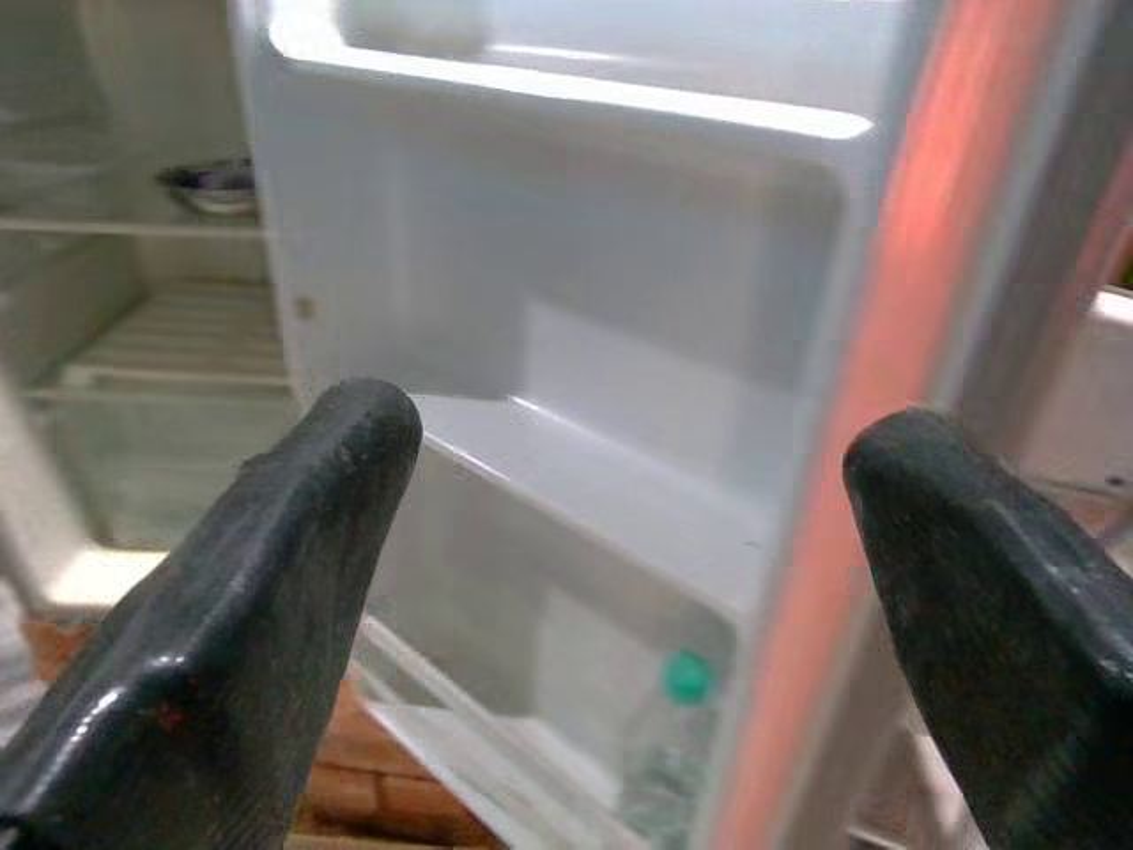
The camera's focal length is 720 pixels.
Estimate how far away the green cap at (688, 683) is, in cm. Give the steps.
Actual size ≈ 3.3 cm
Endpoints: (688, 650), (688, 703)
Size in pixels = 703 - 650 = 53 px
Depth = focal length × actual size / size in pixels = 720 × 3.3 / 53 = 44.8 cm
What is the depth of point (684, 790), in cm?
47.9
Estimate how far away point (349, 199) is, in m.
0.44
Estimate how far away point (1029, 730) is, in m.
0.07
